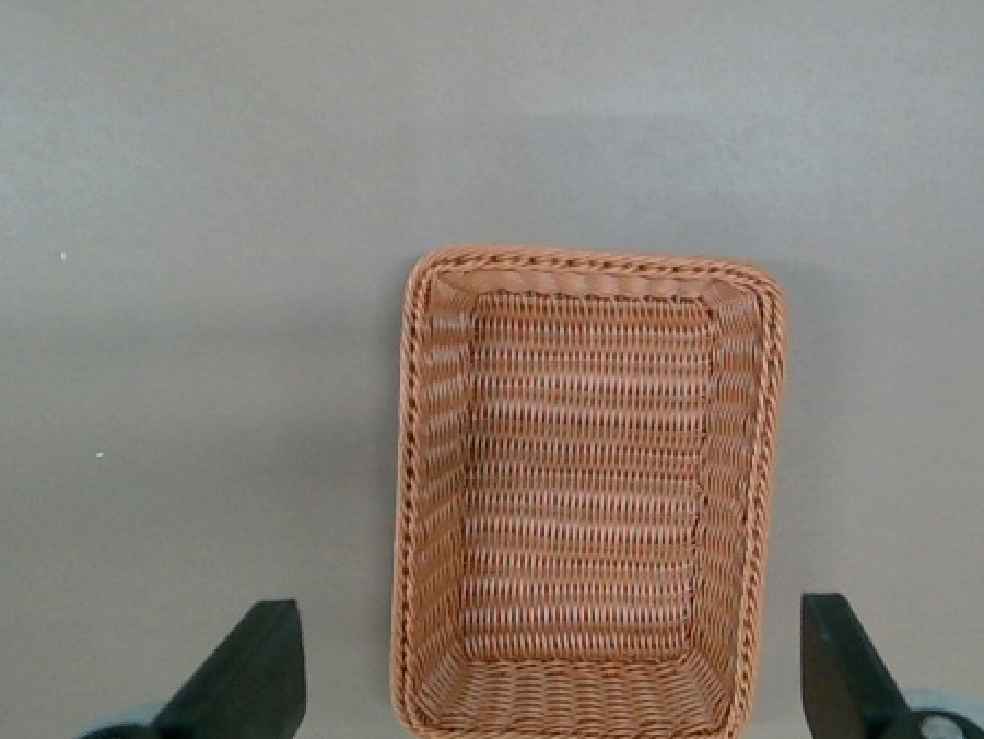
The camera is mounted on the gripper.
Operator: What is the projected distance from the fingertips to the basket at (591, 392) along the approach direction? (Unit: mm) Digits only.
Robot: 426
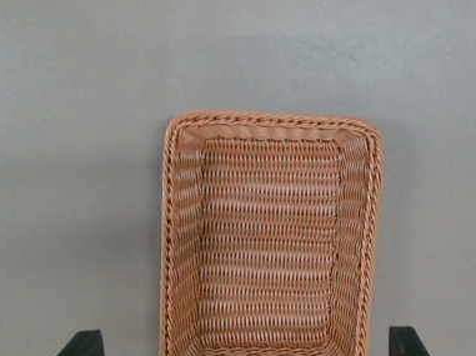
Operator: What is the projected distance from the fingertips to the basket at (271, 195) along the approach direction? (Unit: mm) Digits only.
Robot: 428
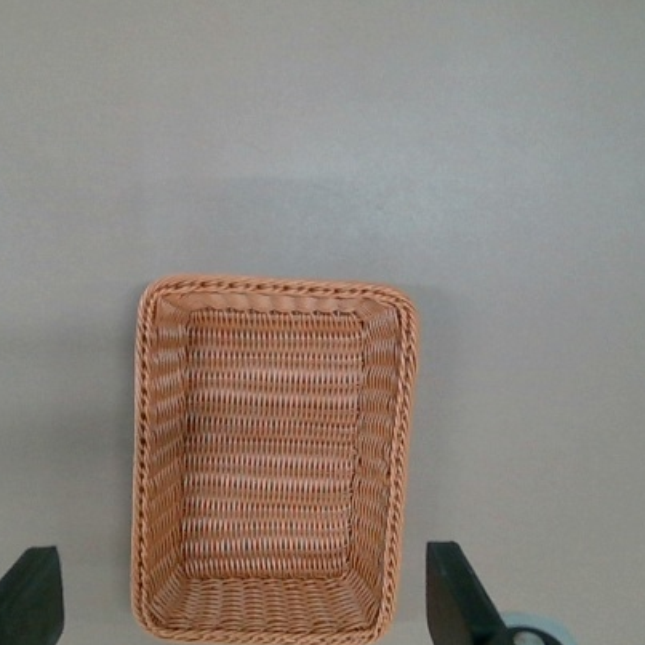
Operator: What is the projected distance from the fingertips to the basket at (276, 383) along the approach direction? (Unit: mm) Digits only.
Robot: 426
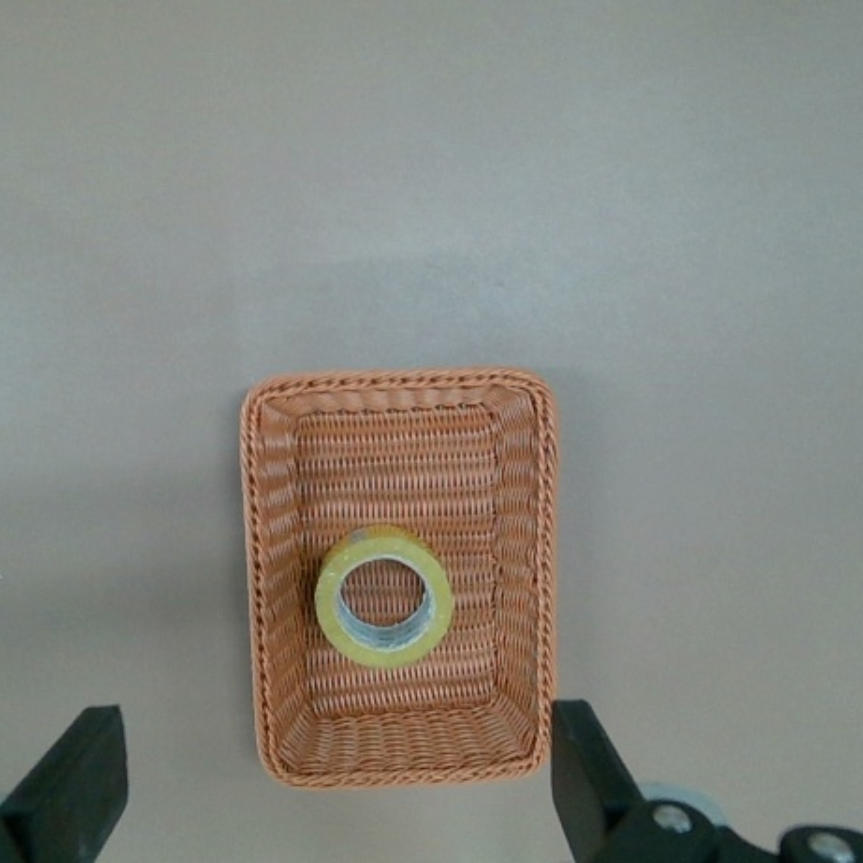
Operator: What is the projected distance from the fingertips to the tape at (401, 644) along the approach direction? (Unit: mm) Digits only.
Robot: 418
